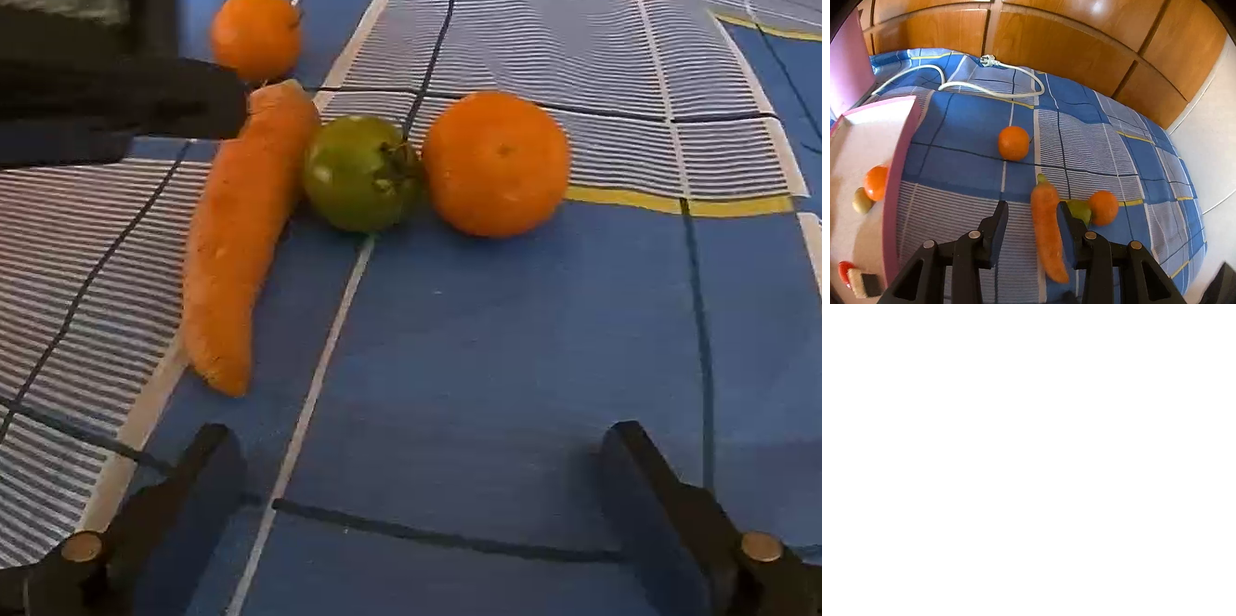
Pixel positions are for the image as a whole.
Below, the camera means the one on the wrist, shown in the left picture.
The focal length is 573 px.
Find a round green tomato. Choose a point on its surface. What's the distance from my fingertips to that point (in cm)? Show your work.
Where the fingertips would meet: pixel (423, 432), depth ≈ 12.9 cm
Round green tomato: pixel (363, 175), depth ≈ 14.3 cm
Forward = object depth − fingertip depth = 14.3 − 12.9 = 1.4 cm
Right of the fingertips ≈ -1.5 cm
Down from the fingertips ≈ -6.2 cm
Distance = √(forward² + right² + down²) = √(1.4² + (-1.5)² + (-6.2)²) = 6.5 cm
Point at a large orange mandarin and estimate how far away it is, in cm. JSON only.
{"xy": [497, 166], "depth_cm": 14.0}
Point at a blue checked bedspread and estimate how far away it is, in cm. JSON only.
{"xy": [525, 370], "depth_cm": 12.9}
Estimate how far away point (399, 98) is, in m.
0.204
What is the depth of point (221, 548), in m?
0.102
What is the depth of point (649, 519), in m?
0.082
